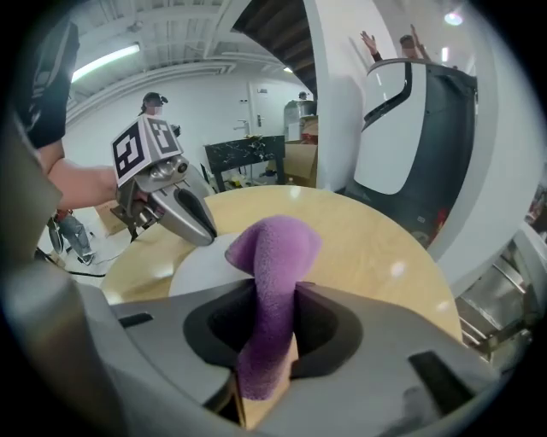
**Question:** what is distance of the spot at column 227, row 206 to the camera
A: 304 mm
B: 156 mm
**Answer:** A

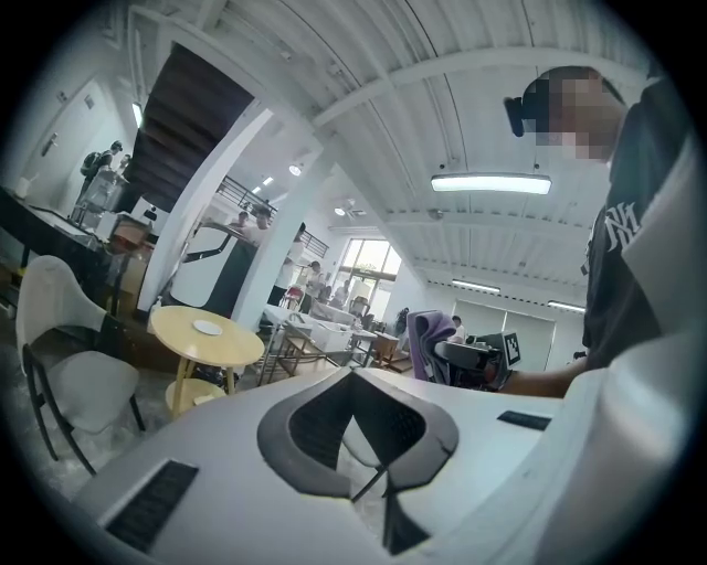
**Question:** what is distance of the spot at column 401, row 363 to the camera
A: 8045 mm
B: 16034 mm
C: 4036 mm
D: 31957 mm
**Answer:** C

